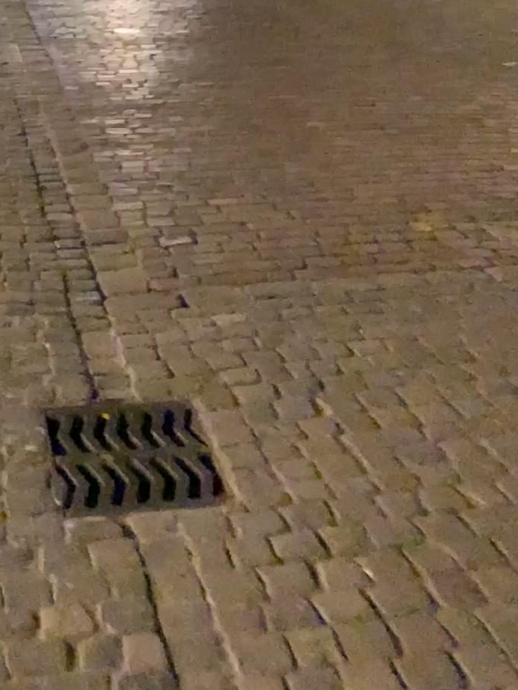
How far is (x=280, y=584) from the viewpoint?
2.24 meters

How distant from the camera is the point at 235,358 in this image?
3.20 metres

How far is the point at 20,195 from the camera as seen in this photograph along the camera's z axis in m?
4.45

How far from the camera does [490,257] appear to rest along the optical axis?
13.1 ft

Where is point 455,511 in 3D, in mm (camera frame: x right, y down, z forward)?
(402, 342, 2491)

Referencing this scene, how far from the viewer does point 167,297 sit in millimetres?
3593

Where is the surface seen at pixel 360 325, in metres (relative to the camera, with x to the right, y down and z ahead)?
(0.29, -0.06, 3.42)

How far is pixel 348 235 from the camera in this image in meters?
4.16

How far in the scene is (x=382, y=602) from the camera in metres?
2.19

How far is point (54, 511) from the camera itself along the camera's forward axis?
2446 millimetres

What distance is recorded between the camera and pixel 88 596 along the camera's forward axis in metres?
2.17

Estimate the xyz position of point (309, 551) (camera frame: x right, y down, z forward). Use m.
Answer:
(0.10, 0.40, 2.35)
